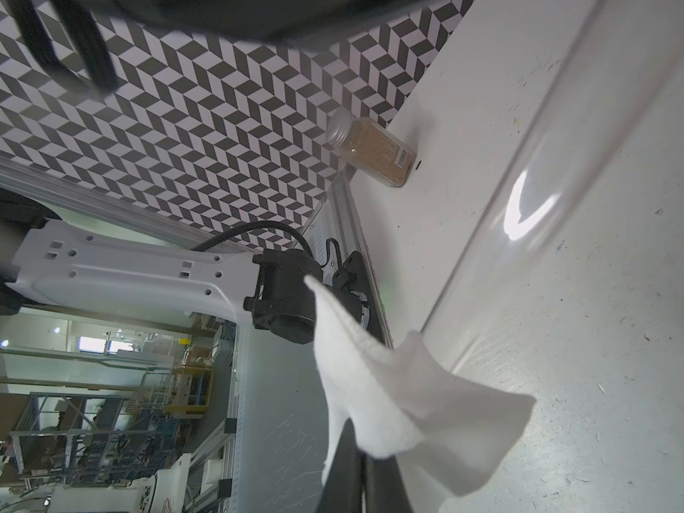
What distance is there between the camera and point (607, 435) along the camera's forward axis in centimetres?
16.2

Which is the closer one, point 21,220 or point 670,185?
point 670,185

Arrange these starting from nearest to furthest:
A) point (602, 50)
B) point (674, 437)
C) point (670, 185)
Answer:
point (674, 437) < point (670, 185) < point (602, 50)

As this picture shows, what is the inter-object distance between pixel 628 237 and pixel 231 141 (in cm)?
52.5

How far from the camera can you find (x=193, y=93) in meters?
0.450

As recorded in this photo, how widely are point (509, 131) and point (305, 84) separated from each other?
31.5 centimetres

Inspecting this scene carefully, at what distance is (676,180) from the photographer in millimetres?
175

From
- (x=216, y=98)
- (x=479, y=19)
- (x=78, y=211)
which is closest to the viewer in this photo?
(x=479, y=19)

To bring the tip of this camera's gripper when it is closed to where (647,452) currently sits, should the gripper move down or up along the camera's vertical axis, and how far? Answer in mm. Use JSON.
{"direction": "down", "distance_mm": 44}

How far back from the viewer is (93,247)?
26.3 centimetres

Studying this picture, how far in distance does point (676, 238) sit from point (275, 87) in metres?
0.482

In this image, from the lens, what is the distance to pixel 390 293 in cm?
34.5

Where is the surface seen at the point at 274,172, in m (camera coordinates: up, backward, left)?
(0.149, -0.555, 0.128)

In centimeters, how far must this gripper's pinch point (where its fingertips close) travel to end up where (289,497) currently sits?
39.2

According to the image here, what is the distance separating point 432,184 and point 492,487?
0.277m

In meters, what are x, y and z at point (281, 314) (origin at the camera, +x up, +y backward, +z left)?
(-0.057, -0.297, 0.061)

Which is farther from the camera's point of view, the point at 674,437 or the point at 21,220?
the point at 21,220

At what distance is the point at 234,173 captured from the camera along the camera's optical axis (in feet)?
1.792

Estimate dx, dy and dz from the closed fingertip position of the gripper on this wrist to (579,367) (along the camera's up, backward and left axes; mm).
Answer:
(-13, -89, -153)

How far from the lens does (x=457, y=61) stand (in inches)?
15.15

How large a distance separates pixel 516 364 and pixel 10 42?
0.660 metres

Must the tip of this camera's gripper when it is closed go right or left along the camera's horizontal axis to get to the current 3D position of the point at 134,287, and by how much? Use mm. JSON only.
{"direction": "left", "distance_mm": 193}

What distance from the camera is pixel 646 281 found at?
0.560ft

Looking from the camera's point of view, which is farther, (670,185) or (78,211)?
(78,211)

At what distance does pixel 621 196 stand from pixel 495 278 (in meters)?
0.096

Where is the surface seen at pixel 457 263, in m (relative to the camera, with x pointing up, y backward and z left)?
(-0.006, -0.284, -0.115)

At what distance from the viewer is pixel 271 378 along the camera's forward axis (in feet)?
1.750
